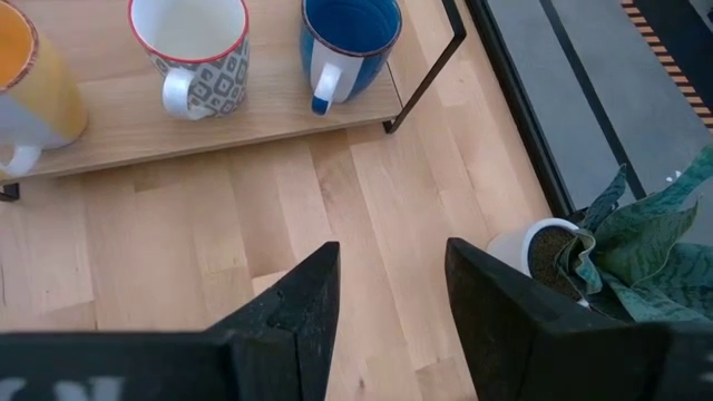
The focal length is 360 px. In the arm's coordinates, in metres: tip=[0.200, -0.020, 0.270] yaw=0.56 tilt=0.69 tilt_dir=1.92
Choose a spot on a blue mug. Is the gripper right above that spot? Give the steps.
Blue mug: at (350, 27)
Going straight down, the gripper lands at: (322, 299)
Error right in the picture ~ 0.012 m
Error up in the picture ~ 0.249 m
Picture right, in the arm's axes = (cos(yaw), sin(yaw)) = (cos(0.56), sin(0.56)) = (0.847, 0.531)
Picture up, in the arm's axes = (-sin(yaw), cos(yaw)) = (-0.531, 0.847)
Move = error right * picture right + error up * picture up = 0.012 * (0.847, 0.531) + 0.249 * (-0.531, 0.847) = (-0.122, 0.217) m
Target = tip + move = (0.200, -0.020) + (-0.122, 0.217) = (0.078, 0.197) m
Length of the move = sqrt((-0.122)**2 + 0.217**2) = 0.249 m
Lined up (within 0.02 m)? 0.249 >= 0.02, so no
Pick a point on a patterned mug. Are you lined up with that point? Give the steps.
Patterned mug: at (189, 31)
Going straight down, the gripper lands at: (322, 299)
Error right in the picture ~ -0.118 m
Error up in the picture ~ 0.192 m
Picture right, in the arm's axes = (cos(yaw), sin(yaw)) = (cos(0.56), sin(0.56)) = (0.847, 0.531)
Picture up, in the arm's axes = (-sin(yaw), cos(yaw)) = (-0.531, 0.847)
Move = error right * picture right + error up * picture up = -0.118 * (0.847, 0.531) + 0.192 * (-0.531, 0.847) = (-0.202, 0.100) m
Target = tip + move = (0.200, -0.020) + (-0.202, 0.100) = (-0.002, 0.080) m
Length of the move = sqrt((-0.202)**2 + 0.100**2) = 0.225 m
Lined up (within 0.02 m)? 0.225 >= 0.02, so no
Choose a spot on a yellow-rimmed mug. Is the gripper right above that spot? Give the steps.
Yellow-rimmed mug: at (42, 111)
Going straight down, the gripper lands at: (322, 299)
Error right in the picture ~ -0.220 m
Error up in the picture ~ 0.127 m
Picture right, in the arm's axes = (cos(yaw), sin(yaw)) = (cos(0.56), sin(0.56)) = (0.847, 0.531)
Picture up, in the arm's axes = (-sin(yaw), cos(yaw)) = (-0.531, 0.847)
Move = error right * picture right + error up * picture up = -0.220 * (0.847, 0.531) + 0.127 * (-0.531, 0.847) = (-0.254, -0.009) m
Target = tip + move = (0.200, -0.020) + (-0.254, -0.009) = (-0.054, -0.029) m
Length of the move = sqrt((-0.254)**2 + (-0.009)**2) = 0.254 m
Lined up (within 0.02 m)? 0.254 >= 0.02, so no
